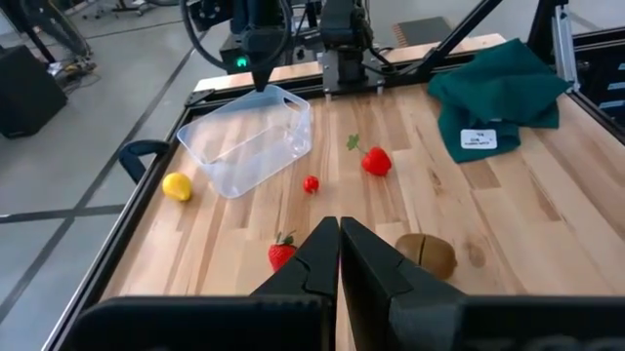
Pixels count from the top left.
**Relative to the camera, is the spot at (594, 60) farther off than the spot at (567, 116)?**
Yes.

**Using depth, how far is the spot at (144, 49) from the spot at (200, 193) (mm)? Roughly is fine. Digits only.**
4302

**How far is the spot at (51, 256) from where the picture was taken (mm)? Roughly is fine. Digits only.**
1698

**Verify: the spot at (378, 150) has smaller depth from the camera than the spot at (144, 49).**
Yes.

**Which is nearer to the camera, would you say: the spot at (296, 99) or the spot at (200, 193)?**
spot at (200, 193)

